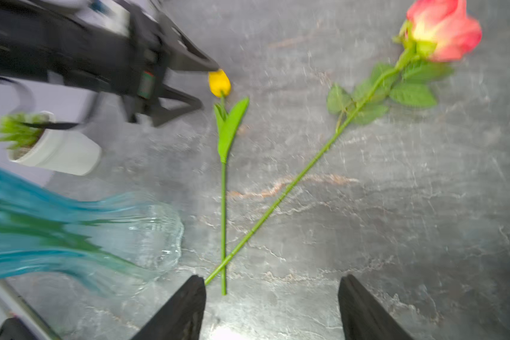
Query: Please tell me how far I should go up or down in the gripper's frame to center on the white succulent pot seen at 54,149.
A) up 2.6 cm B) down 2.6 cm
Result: B
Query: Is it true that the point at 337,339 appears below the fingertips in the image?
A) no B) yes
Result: B
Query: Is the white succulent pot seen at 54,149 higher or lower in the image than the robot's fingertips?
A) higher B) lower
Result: A
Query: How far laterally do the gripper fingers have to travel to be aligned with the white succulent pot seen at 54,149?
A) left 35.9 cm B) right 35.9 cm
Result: A
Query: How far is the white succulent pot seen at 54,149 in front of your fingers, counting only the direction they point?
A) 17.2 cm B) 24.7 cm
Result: B
